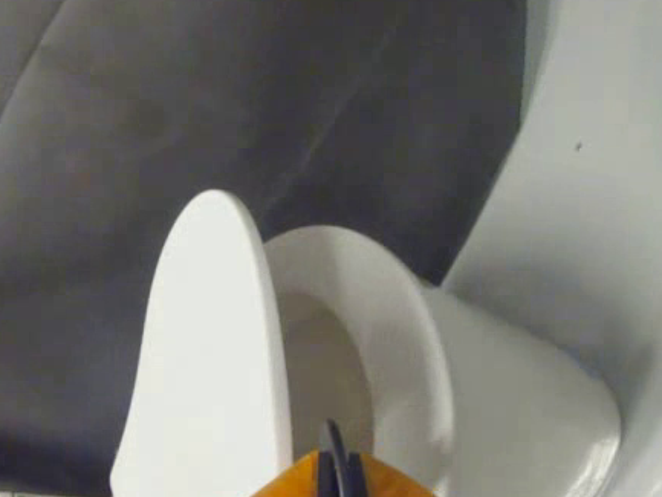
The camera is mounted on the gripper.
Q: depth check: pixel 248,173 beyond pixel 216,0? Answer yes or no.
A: Yes.
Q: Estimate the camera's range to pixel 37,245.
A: Around 47.5 centimeters.
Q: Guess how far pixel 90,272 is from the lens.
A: Around 51.7 centimeters.
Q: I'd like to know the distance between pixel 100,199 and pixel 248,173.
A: Around 16.3 centimeters.
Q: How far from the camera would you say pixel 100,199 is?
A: Around 47.5 centimeters.
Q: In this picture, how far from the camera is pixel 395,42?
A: Around 48.3 centimeters.
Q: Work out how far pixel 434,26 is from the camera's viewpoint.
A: Around 48.9 centimeters.
